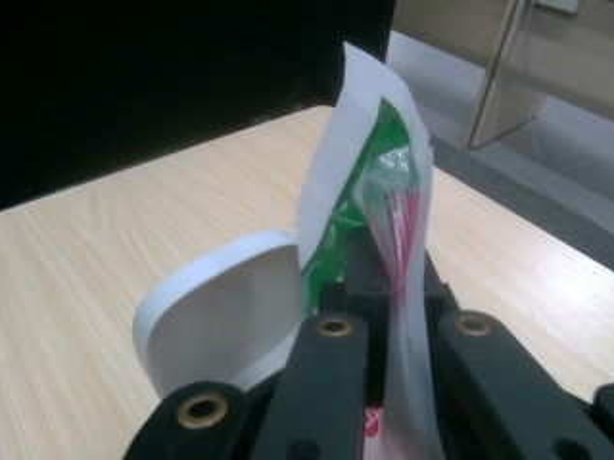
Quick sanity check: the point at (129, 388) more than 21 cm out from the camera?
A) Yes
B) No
A)

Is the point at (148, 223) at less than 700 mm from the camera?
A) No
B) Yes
B)

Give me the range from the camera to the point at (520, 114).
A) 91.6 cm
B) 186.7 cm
B)

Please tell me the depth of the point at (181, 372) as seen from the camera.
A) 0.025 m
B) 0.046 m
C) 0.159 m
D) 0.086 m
C)

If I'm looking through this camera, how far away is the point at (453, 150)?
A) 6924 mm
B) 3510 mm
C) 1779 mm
C)

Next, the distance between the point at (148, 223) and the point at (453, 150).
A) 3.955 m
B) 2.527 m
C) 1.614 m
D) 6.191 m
C)

